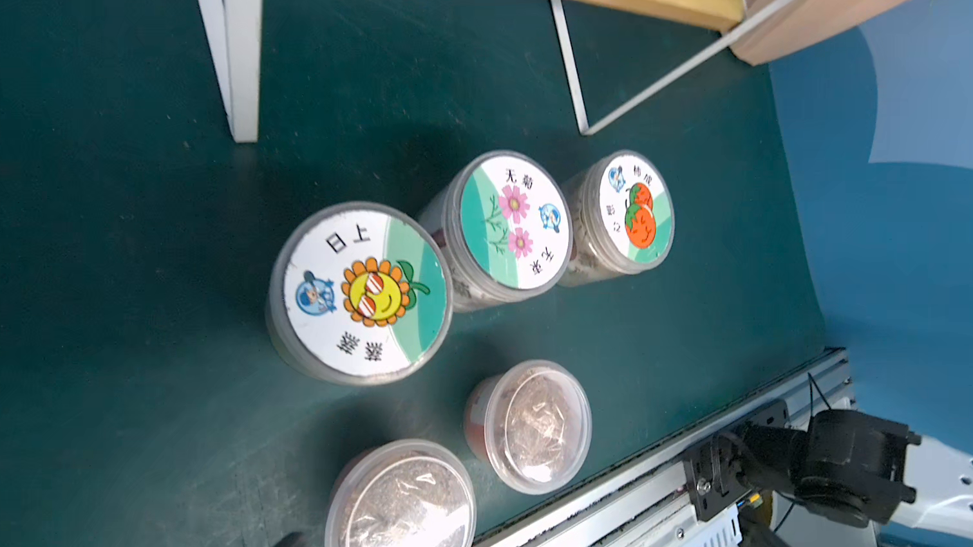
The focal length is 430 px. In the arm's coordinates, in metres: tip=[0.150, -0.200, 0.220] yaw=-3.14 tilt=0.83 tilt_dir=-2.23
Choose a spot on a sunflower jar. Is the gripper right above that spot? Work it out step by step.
Sunflower jar: at (360, 295)
Spot straight below the gripper: (340, 420)
Error right in the image ≈ -0.010 m (measured parallel to the ground, though from here the point appears right of the landing spot)
Error up in the image ≈ 0.063 m
Image right, in the arm's axes = (cos(yaw), sin(yaw)) = (cos(-3.14), sin(-3.14)) = (-1.000, -0.002)
Image up, in the arm's axes = (-sin(yaw), cos(yaw)) = (0.002, -1.000)
Move = error right · image right + error up · image up = -0.010 · (-1.000, -0.002) + 0.063 · (0.002, -1.000) = (0.010, -0.063) m
Goal = tip + move = (0.150, -0.200) + (0.010, -0.063) = (0.160, -0.263) m
Length of the move = √(0.010² + (-0.063)²) = 0.064 m
Lined up (within 0.02 m)? 0.064 ≥ 0.02, so no
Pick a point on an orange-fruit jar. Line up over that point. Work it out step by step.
Orange-fruit jar: at (631, 217)
Spot straight below the gripper: (340, 420)
Error right in the image ≈ 0.173 m
Error up in the image ≈ 0.128 m
Image right, in the arm's axes = (cos(yaw), sin(yaw)) = (cos(-3.14), sin(-3.14)) = (-1.000, -0.002)
Image up, in the arm's axes = (-sin(yaw), cos(yaw)) = (0.002, -1.000)
Move = error right · image right + error up · image up = 0.173 · (-1.000, -0.002) + 0.128 · (0.002, -1.000) = (-0.173, -0.128) m
Goal = tip + move = (0.150, -0.200) + (-0.173, -0.128) = (-0.023, -0.328) m
Length of the move = √((-0.173)² + (-0.128)²) = 0.215 m
Lined up before the move (within 0.02 m)? 0.215 ≥ 0.02, so no
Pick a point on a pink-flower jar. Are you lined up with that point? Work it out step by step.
Pink-flower jar: at (512, 227)
Spot straight below the gripper: (340, 420)
Error right in the image ≈ 0.072 m
Error up in the image ≈ 0.106 m
Image right, in the arm's axes = (cos(yaw), sin(yaw)) = (cos(-3.14), sin(-3.14)) = (-1.000, -0.002)
Image up, in the arm's axes = (-sin(yaw), cos(yaw)) = (0.002, -1.000)
Move = error right · image right + error up · image up = 0.072 · (-1.000, -0.002) + 0.106 · (0.002, -1.000) = (-0.072, -0.106) m
Goal = tip + move = (0.150, -0.200) + (-0.072, -0.106) = (0.078, -0.306) m
Length of the move = √((-0.072)² + (-0.106)²) = 0.128 m
Lined up (within 0.02 m)? 0.128 ≥ 0.02, so no
